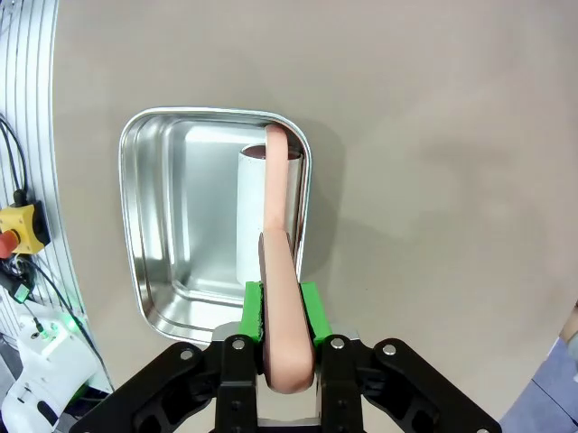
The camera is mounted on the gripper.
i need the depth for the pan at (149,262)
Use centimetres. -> around 25.2 centimetres
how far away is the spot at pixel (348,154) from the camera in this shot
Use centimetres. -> around 24.2 centimetres
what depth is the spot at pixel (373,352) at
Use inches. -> around 4.3 inches
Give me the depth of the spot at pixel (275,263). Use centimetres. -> around 16.2 centimetres
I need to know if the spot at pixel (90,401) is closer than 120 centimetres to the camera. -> yes
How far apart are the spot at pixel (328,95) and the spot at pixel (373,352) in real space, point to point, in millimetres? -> around 183 millimetres
